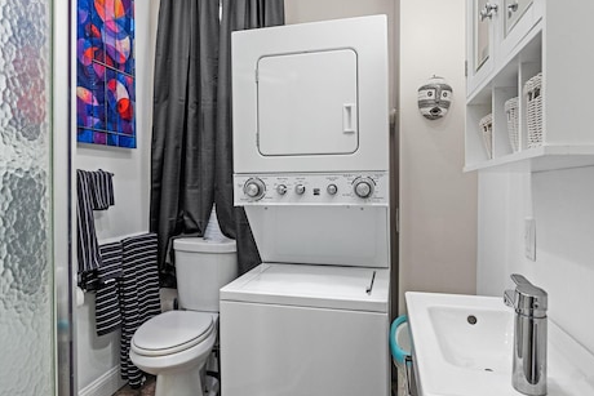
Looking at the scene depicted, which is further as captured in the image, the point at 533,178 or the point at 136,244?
the point at 136,244

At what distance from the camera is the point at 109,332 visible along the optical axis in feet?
7.26

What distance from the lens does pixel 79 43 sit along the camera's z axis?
215 centimetres

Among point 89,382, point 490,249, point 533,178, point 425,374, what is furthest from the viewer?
point 89,382

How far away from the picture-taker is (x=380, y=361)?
1495mm

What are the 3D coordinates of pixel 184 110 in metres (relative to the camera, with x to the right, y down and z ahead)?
(-0.73, -0.56, 2.62)

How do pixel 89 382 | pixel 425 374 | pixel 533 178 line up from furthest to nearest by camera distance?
1. pixel 89 382
2. pixel 533 178
3. pixel 425 374

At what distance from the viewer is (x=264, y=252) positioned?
2.15 meters

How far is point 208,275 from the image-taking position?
7.92 feet

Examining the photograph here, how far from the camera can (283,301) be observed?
5.18ft

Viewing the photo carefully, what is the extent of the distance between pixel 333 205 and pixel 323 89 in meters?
0.54

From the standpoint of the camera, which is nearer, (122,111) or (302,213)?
(302,213)

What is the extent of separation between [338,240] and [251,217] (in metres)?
0.47

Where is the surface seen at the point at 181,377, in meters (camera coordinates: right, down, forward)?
(-0.61, 0.95, 2.07)

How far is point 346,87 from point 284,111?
1.00ft

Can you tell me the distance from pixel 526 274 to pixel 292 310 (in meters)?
0.82

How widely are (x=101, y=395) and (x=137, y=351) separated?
2.05 feet

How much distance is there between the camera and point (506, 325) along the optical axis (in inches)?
47.6

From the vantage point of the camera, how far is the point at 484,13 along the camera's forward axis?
3.64ft

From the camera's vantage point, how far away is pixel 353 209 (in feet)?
6.47

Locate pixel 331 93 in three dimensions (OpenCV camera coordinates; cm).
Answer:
(15, -48, 189)

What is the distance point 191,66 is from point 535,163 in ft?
7.23
